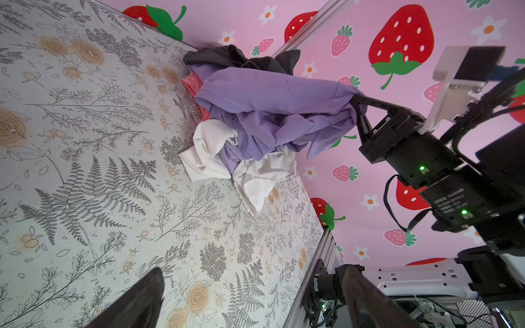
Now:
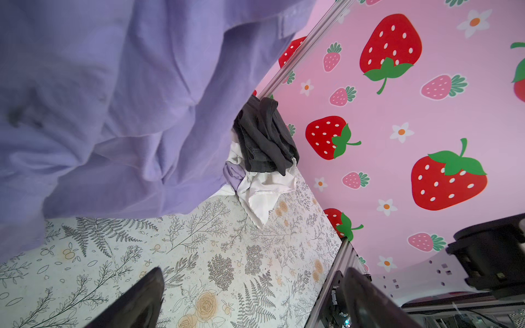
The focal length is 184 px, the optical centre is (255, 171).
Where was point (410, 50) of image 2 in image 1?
[421, 48]
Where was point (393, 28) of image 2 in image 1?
[409, 20]
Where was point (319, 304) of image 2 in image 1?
[302, 291]
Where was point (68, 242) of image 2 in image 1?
[29, 226]
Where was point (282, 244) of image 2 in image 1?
[272, 232]
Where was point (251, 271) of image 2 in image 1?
[243, 259]
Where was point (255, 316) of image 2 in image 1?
[245, 305]
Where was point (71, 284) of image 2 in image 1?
[35, 280]
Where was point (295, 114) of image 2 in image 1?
hidden
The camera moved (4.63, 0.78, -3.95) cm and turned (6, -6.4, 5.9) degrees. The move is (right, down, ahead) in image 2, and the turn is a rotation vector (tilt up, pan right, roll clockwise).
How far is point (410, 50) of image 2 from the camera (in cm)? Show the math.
Same point in image 1: (421, 48)
Lens distortion: small, but non-square pixels can throw off triangulation
Estimated depth ~ 58.8 cm
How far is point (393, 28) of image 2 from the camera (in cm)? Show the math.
Same point in image 1: (409, 20)
Lens distortion: small, but non-square pixels can throw off triangulation
Estimated depth ~ 60.6 cm
